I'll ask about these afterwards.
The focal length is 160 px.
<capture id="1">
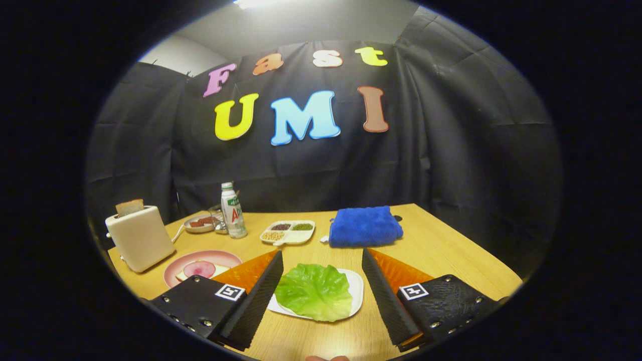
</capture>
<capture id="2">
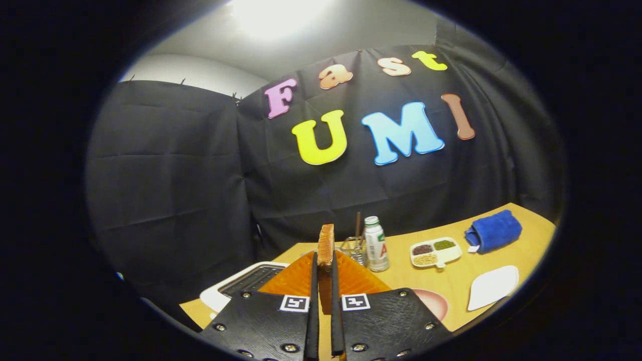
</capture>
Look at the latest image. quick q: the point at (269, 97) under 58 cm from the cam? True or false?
False.
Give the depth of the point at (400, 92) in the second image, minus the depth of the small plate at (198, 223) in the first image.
18 cm.
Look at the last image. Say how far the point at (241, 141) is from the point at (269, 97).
46 cm.
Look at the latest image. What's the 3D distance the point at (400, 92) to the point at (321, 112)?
51 cm.
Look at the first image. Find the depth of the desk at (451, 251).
28 cm.
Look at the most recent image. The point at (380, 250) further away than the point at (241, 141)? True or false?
False.
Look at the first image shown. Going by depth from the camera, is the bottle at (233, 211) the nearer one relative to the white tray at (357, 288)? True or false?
False.
